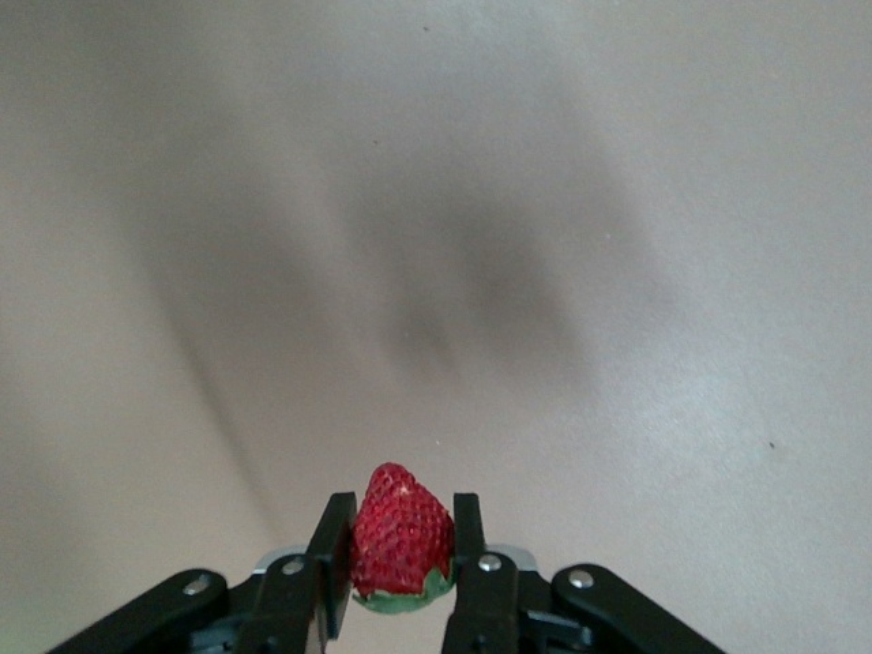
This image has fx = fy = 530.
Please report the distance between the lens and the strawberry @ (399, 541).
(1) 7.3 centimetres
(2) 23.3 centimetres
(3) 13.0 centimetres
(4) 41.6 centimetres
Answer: 3
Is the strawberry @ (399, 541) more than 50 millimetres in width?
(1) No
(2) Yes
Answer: 1
